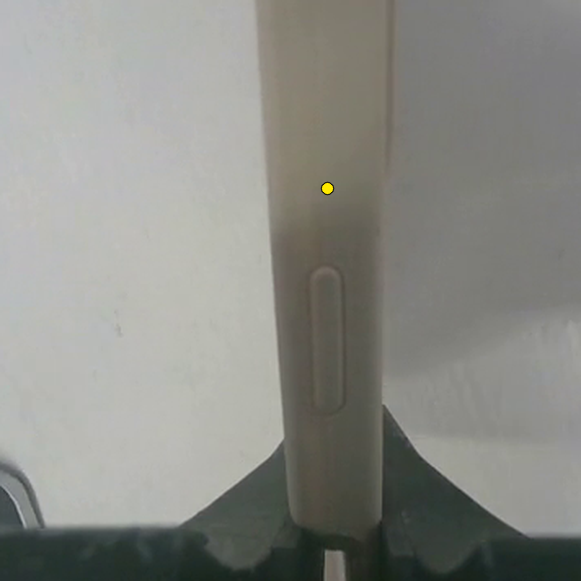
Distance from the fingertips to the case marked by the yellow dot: 9 cm.
